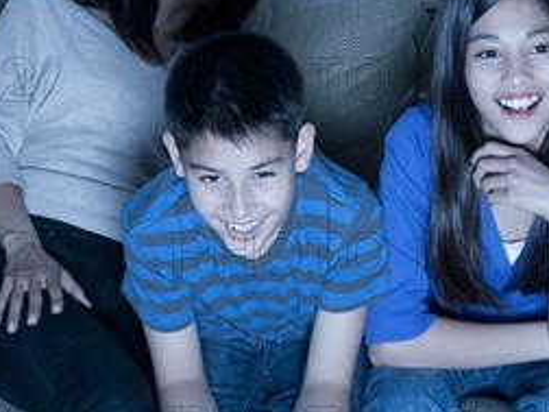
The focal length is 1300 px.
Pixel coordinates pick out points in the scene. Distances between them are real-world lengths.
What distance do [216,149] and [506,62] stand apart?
16.6 inches

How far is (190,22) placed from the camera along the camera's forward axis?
225 centimetres

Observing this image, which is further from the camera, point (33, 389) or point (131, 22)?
point (131, 22)

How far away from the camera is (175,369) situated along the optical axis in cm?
184

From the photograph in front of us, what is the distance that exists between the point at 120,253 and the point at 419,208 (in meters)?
0.52

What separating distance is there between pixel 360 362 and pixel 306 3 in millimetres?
738

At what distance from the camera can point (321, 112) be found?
228cm

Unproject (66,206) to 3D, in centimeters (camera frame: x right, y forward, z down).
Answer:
(-33, 210, 0)

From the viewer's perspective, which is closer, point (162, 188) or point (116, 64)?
point (162, 188)

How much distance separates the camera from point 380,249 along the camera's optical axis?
182 cm

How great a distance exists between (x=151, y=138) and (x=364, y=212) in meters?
0.50

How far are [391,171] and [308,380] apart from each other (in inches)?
12.4

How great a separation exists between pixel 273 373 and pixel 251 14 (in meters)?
0.76

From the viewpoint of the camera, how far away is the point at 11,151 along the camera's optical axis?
2.13m

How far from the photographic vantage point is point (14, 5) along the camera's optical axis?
223 cm

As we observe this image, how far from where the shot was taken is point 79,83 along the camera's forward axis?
7.13 feet

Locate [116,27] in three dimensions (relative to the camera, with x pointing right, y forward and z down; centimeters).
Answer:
(-27, 225, -31)

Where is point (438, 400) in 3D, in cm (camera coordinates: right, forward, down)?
(23, 181, 27)

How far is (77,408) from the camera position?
182 cm

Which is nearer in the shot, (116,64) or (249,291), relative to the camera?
(249,291)

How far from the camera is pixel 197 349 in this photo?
1.85m
